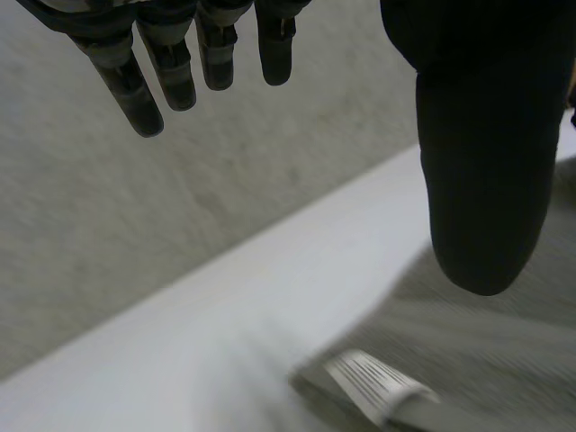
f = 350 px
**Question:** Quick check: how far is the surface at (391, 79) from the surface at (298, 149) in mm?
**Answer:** Roughly 298 mm.

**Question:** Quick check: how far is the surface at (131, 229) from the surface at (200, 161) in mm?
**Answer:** Roughly 168 mm.

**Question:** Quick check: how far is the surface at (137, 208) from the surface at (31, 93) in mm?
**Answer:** Roughly 224 mm.

